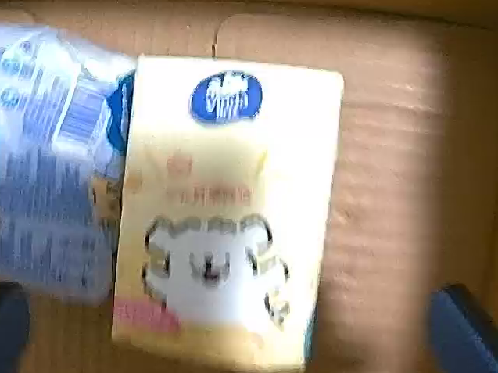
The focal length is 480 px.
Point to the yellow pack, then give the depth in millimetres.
(223,213), 136 mm
